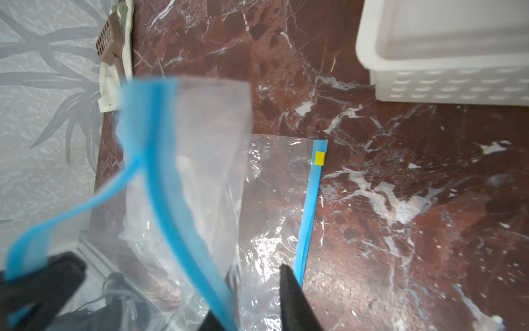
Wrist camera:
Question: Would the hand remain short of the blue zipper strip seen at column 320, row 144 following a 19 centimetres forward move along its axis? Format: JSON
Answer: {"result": false}

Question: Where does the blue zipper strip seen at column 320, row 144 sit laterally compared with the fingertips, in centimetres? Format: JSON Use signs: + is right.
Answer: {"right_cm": 6.7}

